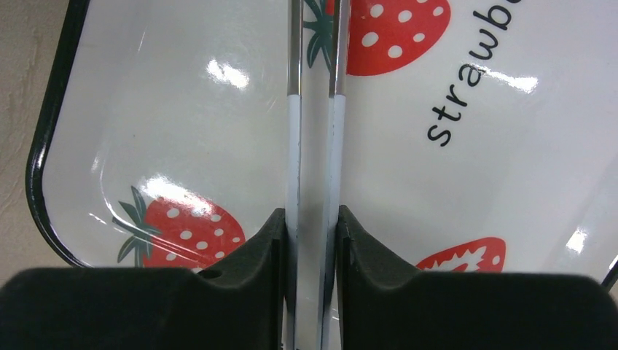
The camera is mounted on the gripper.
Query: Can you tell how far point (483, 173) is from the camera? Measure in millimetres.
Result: Roughly 150 mm.
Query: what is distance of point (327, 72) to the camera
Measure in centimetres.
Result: 13.7 cm or so.
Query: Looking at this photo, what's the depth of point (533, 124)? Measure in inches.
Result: I'd estimate 5.7 in.
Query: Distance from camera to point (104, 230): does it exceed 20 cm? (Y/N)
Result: N
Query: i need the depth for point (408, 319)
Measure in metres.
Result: The depth is 0.045 m.
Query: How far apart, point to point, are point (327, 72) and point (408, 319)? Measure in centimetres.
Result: Around 11.4 cm.
